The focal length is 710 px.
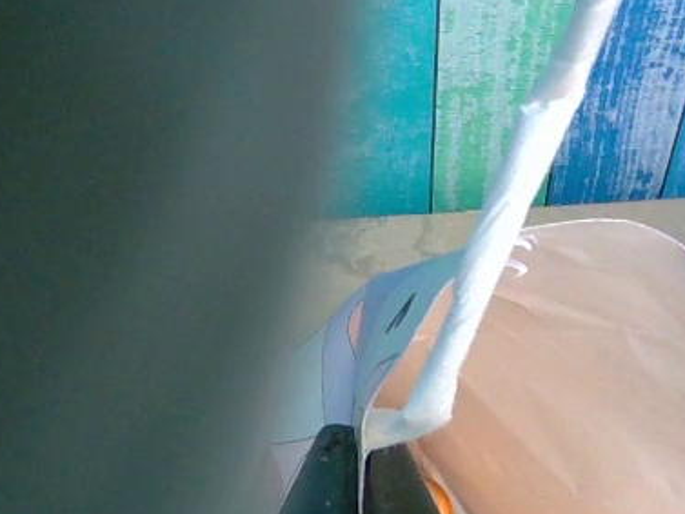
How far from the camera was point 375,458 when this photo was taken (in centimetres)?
8.1

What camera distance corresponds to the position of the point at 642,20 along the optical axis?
0.474 metres

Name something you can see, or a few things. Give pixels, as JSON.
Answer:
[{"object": "paper bag", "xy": [624, 451]}]

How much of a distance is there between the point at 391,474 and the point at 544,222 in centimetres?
49.7

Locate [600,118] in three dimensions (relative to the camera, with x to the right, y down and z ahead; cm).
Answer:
(19.5, -10.4, 52.6)

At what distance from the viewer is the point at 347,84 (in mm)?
500

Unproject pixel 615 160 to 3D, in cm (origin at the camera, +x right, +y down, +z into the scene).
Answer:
(21.5, -7.6, 55.2)

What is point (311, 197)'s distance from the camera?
1.755 feet

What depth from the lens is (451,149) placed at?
0.540 m

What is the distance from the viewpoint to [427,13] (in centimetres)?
46.6

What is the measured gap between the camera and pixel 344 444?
0.085m

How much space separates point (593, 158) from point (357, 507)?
52.5 cm

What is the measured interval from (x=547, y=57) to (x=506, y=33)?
1.45 inches

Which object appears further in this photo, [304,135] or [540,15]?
[304,135]

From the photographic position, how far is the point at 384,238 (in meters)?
0.537

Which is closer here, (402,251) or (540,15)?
(540,15)

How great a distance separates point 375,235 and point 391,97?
10.5 centimetres
